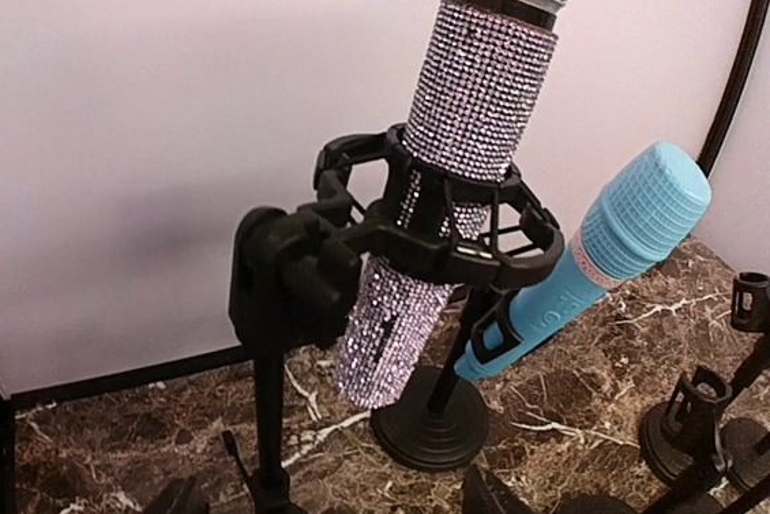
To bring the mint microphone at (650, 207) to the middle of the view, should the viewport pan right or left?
right
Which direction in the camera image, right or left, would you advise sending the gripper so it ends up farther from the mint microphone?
left
